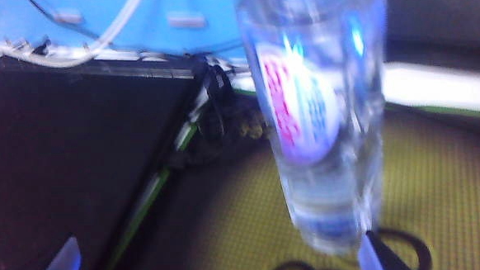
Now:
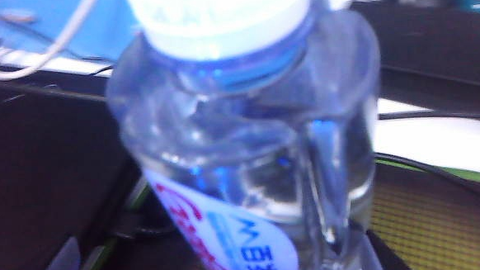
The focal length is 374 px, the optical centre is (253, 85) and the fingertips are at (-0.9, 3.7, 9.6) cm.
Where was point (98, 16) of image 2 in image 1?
[141, 12]
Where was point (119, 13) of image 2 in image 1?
[159, 7]
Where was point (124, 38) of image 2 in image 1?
[163, 29]
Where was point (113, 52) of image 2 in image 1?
[154, 42]
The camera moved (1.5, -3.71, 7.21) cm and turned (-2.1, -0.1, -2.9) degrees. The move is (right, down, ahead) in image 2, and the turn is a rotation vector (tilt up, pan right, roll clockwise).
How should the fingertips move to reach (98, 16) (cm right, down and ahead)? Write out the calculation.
Same point in image 1: (141, 12)
Lens distortion: small
Without the rotation = (141, 12) rotated by (2.1, 0.1, 2.9) degrees = (145, -8)
Shift in x = 145 - 98 = 47 px
Pixels from centre = 145 - 253 = -108 px
Depth = (focal length * move right - pixels from centre * move ahead) / shift = (374 * 1.5 - (-108) * 7.21) / 47 = (561 - (-778.68)) / 47 = 1339.68 / 47 = 28.5 cm
Right of the camera = (x - centre x) * depth / focal length = (98 - 253) * 28.5 / 374 = -11.8 cm
Down from the camera = (y - centre y) * depth / focal length = (16 - 85) * 28.5 / 374 = -5.3 cm
Offset = (right, down, depth) - fingertips = (-11.8, -5.3, 28.5) - (-0.9, 3.7, 9.6) = (-10.9, -9.0, 18.9) cm
Between the fingers? no
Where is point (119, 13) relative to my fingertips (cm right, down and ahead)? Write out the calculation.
Same point in image 1: (159, 7)
Lens distortion: small
Without the rotation = (159, 7) rotated by (2.1, 0.1, 2.9) degrees = (163, -12)
Shift in x = 163 - 119 = 44 px
Pixels from centre = 163 - 253 = -90 px
Depth = (focal length * move right - pixels from centre * move ahead) / shift = (374 * 1.5 - (-90) * 7.21) / 44 = (561 - (-648.9)) / 44 = 1209.9 / 44 = 27.5 cm
Right of the camera = (x - centre x) * depth / focal length = (119 - 253) * 27.5 / 374 = -9.9 cm
Down from the camera = (y - centre y) * depth / focal length = (13 - 85) * 27.5 / 374 = -5.3 cm
Offset = (right, down, depth) - fingertips = (-9.9, -5.3, 27.5) - (-0.9, 3.7, 9.6) = (-9.0, -9.0, 17.9) cm
Between the fingers? no
